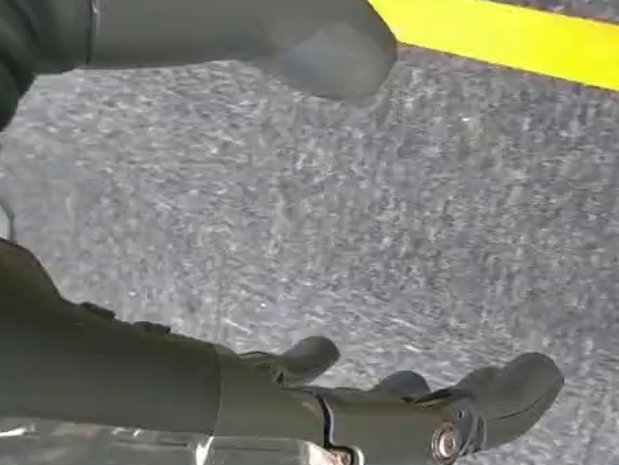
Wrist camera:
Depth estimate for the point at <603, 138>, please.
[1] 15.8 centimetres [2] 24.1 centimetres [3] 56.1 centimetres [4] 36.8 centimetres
3
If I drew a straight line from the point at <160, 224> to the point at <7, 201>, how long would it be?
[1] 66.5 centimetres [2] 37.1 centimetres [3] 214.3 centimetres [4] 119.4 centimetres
2
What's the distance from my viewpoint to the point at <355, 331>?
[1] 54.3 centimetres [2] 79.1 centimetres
2
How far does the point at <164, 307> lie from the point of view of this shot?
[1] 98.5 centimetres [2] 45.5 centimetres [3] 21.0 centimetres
1
